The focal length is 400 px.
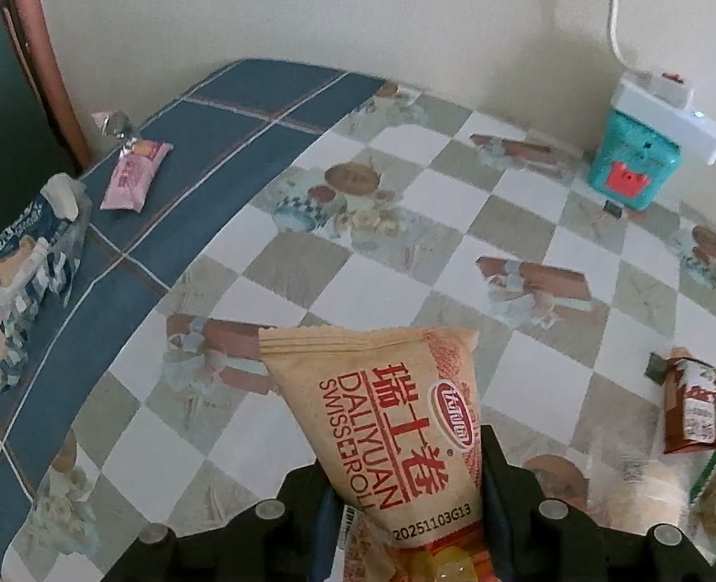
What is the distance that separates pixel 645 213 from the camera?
329 mm

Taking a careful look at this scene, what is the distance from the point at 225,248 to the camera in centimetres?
31.7

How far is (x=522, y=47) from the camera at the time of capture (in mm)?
342

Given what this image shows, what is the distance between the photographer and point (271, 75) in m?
0.50

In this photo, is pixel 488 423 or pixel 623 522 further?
pixel 488 423

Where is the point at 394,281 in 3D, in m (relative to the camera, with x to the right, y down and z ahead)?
(0.027, -0.007, 0.289)

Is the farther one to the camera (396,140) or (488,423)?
(396,140)

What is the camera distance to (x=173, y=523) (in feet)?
0.65

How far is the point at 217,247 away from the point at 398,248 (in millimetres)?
150

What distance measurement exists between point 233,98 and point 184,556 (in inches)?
20.82

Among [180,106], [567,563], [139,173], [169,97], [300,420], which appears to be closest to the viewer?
[567,563]

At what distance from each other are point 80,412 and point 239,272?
0.17 metres

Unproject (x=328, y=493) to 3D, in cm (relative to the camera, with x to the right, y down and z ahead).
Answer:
(-0.8, 4.8, 8.5)

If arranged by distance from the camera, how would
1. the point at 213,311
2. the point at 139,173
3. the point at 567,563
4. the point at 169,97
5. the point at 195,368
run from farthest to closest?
the point at 169,97
the point at 139,173
the point at 213,311
the point at 195,368
the point at 567,563

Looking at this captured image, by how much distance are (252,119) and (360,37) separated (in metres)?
0.18

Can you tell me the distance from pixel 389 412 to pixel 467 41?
438 millimetres

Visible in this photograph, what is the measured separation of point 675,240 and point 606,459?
0.854 feet

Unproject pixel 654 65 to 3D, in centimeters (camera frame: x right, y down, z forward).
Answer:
(27.9, -23.9, 26.0)

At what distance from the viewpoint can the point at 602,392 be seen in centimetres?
23.0

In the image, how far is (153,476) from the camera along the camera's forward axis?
0.22m

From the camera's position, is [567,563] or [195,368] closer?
[567,563]

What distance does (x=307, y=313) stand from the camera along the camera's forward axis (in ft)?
0.91

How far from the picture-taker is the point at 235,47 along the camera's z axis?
54.9 centimetres
